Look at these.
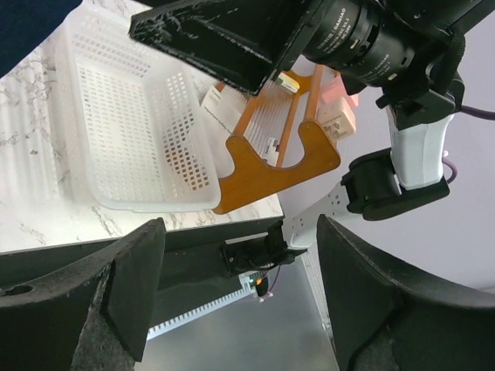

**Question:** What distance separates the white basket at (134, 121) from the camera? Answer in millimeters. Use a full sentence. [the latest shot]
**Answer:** Relative to the camera, the white basket at (134, 121) sits at a depth of 670 millimeters.

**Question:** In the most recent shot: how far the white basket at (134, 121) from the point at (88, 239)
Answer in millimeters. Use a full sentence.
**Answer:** The straight-line distance between the white basket at (134, 121) and the point at (88, 239) is 262 millimeters.

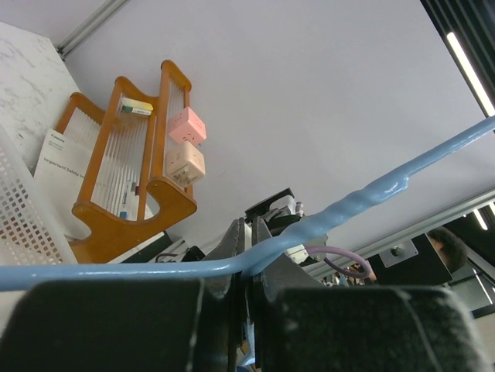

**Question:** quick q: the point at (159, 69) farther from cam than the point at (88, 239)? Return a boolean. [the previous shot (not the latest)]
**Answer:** true

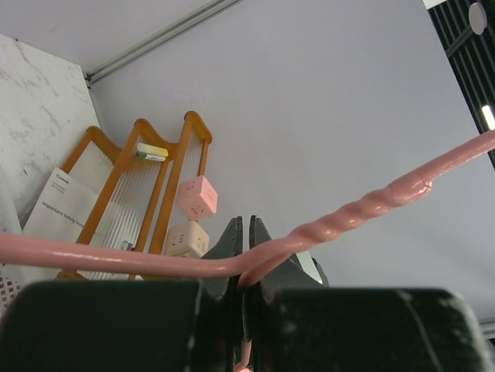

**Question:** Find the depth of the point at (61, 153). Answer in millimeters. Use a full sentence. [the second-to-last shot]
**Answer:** Along the camera's viewing axis, the point at (61, 153) is 687 millimeters out.

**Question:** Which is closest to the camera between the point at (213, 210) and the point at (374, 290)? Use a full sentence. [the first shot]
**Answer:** Of the point at (213, 210) and the point at (374, 290), the one in front from the camera's view is the point at (374, 290).

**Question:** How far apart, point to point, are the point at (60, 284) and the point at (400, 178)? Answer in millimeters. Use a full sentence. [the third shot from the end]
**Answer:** The point at (60, 284) and the point at (400, 178) sit about 477 millimeters from each other.

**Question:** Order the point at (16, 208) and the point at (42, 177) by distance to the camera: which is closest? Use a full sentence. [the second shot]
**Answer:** Of the two, the point at (16, 208) and the point at (42, 177), the one nearest the camera is the point at (16, 208).

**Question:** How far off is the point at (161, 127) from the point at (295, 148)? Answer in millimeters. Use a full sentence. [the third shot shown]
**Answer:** As the crow flies, the point at (295, 148) to the point at (161, 127) is 414 millimeters.

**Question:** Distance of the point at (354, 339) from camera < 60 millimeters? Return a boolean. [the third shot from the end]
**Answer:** false

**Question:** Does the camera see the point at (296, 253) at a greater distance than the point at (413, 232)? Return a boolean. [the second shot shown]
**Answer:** false

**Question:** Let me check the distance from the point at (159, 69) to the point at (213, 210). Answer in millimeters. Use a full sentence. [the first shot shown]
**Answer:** The distance from the point at (159, 69) to the point at (213, 210) is 321 millimeters.

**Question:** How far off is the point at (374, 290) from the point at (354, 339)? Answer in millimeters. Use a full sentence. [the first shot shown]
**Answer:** distance from the point at (354, 339) to the point at (374, 290) is roughly 25 millimeters

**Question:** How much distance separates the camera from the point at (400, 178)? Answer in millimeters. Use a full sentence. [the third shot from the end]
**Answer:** The distance from the camera to the point at (400, 178) is 479 millimeters.

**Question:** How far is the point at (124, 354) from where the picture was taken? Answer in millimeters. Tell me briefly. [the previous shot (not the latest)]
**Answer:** The point at (124, 354) is at a depth of 30 millimeters.

